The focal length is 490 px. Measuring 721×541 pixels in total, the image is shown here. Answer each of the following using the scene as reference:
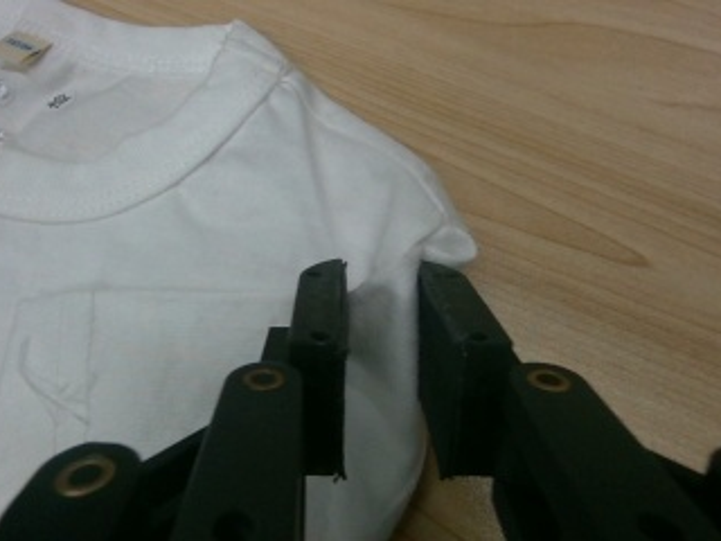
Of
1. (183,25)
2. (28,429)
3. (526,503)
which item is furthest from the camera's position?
(183,25)

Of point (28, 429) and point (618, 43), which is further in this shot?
point (618, 43)

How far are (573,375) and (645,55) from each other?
0.113 meters

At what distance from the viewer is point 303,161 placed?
0.103 metres

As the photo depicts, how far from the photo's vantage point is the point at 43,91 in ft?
0.442

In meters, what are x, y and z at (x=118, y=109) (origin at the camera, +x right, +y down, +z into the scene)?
(-0.068, -0.045, 0.133)

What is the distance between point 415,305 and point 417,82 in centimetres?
7.5

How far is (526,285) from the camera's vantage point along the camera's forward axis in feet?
0.387

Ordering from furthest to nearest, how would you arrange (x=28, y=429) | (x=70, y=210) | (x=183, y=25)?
(x=183, y=25), (x=70, y=210), (x=28, y=429)

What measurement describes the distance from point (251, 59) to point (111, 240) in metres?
0.063

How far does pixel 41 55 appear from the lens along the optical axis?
13.9 centimetres

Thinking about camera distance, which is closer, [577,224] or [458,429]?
[458,429]

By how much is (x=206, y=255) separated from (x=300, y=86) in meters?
0.061

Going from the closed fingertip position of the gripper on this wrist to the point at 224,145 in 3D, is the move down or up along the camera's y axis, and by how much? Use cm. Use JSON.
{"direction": "up", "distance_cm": 3.4}

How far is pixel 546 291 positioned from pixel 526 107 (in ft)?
0.170

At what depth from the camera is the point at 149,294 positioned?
0.093 m

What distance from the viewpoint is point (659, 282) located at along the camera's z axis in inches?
4.67

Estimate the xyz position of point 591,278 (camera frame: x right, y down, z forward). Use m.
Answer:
(0.055, 0.002, 0.119)

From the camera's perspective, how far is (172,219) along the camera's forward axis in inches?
3.98

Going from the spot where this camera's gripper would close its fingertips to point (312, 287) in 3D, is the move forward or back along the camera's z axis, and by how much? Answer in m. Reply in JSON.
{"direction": "back", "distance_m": 0.027}

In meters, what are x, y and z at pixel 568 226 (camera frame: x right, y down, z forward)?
(0.051, -0.011, 0.123)

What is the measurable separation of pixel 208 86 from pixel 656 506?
0.132 metres

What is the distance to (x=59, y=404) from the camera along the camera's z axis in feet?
0.286

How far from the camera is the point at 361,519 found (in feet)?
0.266

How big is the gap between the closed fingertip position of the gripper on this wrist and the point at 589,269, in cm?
5.2

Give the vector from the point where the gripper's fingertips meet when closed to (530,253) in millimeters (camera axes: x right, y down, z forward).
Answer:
(38, -10, 8)

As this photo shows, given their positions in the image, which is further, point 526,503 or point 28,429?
point 28,429
